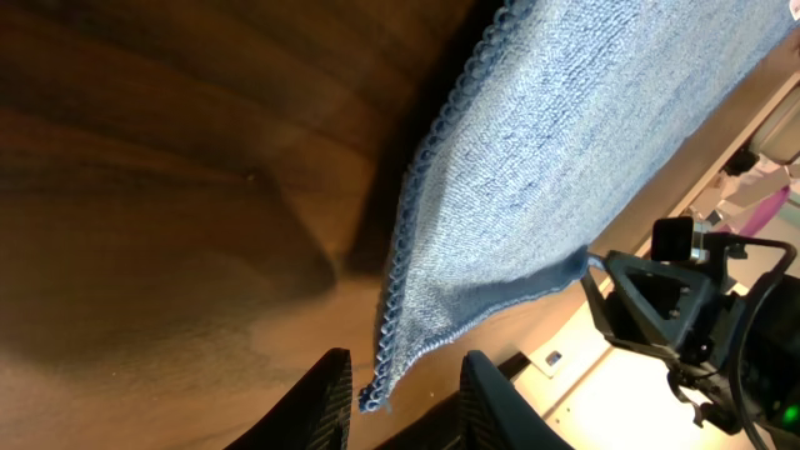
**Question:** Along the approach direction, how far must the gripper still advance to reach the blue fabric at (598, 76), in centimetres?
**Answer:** 5.9 centimetres

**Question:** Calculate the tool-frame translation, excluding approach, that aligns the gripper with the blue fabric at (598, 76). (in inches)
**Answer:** right: 2.3 inches, up: 2.3 inches

